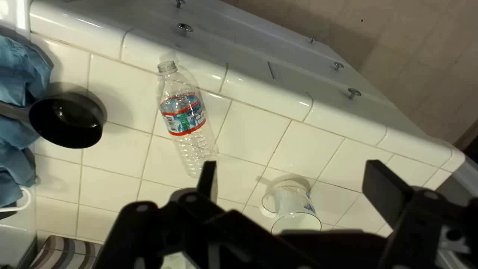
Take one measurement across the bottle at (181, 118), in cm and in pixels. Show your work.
Real size ~ 6.4 cm
Endpoints: (166, 124), (205, 111)
Size in the image = sqrt((205 - 166)**2 + (124 - 111)**2) = 41 px
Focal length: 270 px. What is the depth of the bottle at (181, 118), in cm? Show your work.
Distance from the camera = focal length * real size / size in the image = 270 * 6.4 / 41 = 42.1 cm
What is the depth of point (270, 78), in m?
0.479
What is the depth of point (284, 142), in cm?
51.3
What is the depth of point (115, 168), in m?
0.532
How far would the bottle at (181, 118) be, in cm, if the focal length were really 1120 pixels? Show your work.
Distance from the camera = focal length * real size / size in the image = 1120 * 6.4 / 41 = 174.8 cm
